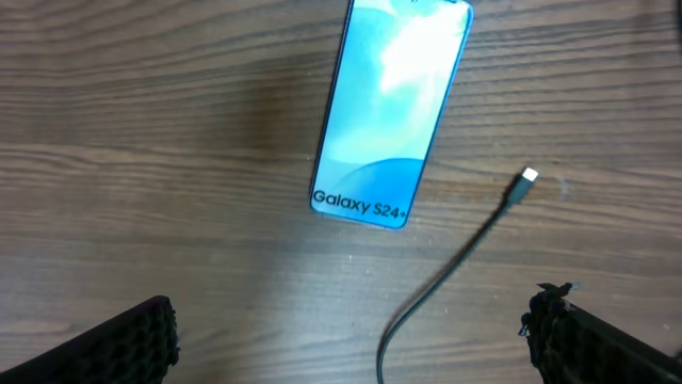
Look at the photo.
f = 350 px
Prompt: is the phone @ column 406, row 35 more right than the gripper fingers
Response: Yes

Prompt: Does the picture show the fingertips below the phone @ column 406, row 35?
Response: Yes

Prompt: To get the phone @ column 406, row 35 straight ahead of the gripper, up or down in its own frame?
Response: Up

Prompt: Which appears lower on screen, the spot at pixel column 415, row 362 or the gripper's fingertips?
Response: The spot at pixel column 415, row 362

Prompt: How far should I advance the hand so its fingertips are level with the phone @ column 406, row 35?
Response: 168 mm

